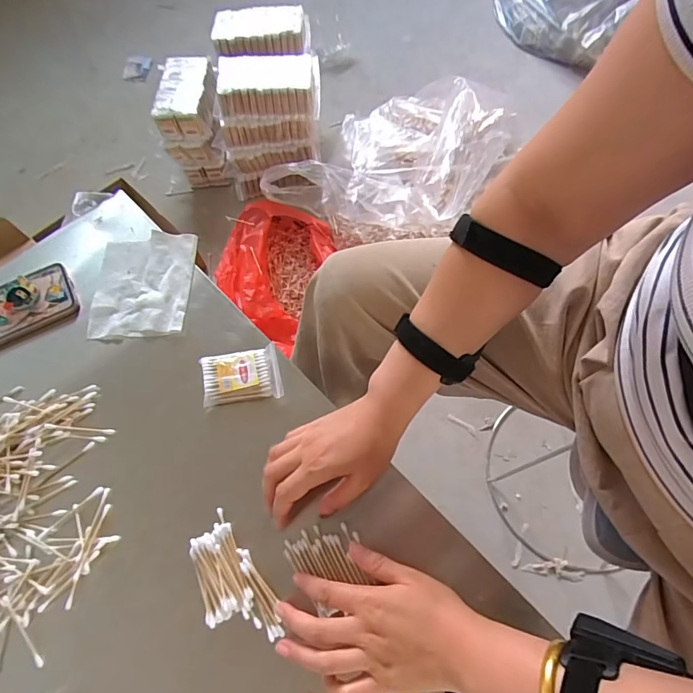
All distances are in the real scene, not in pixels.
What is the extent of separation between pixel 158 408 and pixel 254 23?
89.1 cm

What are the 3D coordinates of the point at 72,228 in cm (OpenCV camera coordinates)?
(-36.4, -15.7, 58.4)

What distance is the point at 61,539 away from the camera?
434 millimetres

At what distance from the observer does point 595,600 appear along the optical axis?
2.593 feet

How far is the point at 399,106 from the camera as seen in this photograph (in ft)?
3.531

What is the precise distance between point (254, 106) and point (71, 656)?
37.67 inches

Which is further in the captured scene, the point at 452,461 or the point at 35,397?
the point at 452,461

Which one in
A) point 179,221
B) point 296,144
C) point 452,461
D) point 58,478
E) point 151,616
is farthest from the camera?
point 179,221

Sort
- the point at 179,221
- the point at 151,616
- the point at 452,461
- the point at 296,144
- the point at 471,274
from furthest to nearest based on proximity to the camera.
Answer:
the point at 179,221 → the point at 296,144 → the point at 452,461 → the point at 151,616 → the point at 471,274

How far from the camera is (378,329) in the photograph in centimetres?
49.8

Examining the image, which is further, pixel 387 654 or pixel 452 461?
pixel 452 461

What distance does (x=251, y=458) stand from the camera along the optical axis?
49.3 centimetres

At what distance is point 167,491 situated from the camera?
1.546ft

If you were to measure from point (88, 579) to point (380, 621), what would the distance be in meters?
0.277

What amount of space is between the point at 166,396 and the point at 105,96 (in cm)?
122.5

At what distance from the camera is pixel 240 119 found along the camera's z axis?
37.91 inches

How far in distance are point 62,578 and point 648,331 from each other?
1.821ft

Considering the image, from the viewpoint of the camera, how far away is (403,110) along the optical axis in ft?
3.527

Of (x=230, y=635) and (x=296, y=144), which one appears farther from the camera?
(x=296, y=144)

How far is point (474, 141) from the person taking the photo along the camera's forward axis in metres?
0.864

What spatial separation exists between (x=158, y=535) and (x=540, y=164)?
47.4 centimetres

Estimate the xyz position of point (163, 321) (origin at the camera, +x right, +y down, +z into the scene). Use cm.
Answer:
(-22.0, -3.0, 52.9)

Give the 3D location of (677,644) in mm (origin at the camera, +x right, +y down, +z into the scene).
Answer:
(283, 255, 377)
